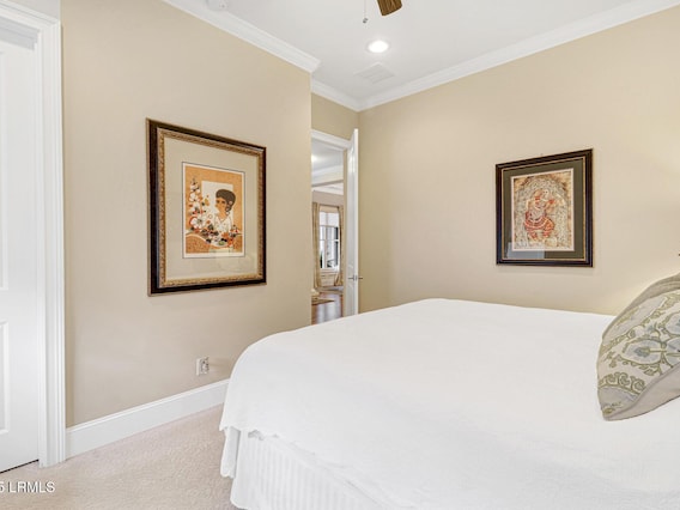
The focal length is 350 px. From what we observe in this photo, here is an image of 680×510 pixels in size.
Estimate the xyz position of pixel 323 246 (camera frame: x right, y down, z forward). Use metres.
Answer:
(-0.44, -0.25, 9.78)

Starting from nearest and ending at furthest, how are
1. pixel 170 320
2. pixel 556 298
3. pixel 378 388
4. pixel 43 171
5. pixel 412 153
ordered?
pixel 378 388, pixel 43 171, pixel 170 320, pixel 556 298, pixel 412 153

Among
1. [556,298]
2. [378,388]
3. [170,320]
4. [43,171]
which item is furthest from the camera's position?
[556,298]

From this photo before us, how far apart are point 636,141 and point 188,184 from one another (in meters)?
3.17

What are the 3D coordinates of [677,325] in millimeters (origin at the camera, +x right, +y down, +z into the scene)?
(877, 182, 914)

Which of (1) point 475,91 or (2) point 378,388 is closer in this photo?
(2) point 378,388

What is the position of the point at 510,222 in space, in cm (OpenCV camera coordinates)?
(149, -29, 309)

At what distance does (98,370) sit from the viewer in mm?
2093

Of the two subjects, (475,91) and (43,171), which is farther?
(475,91)

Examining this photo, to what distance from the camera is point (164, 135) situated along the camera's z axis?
2333mm

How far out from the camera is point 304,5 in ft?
8.19

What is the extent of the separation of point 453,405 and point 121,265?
6.79 feet

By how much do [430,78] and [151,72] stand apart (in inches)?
99.0

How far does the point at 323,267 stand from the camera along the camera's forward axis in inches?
389

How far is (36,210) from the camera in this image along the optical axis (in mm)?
1906

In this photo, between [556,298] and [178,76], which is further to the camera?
[556,298]

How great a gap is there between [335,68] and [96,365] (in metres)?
3.08

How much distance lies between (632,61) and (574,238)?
1.30 m

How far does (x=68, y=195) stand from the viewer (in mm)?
1973

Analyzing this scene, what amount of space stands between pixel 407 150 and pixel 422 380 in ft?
10.2

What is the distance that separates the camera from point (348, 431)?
3.58 feet

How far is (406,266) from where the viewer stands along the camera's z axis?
12.4ft

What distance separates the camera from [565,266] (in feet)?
9.22
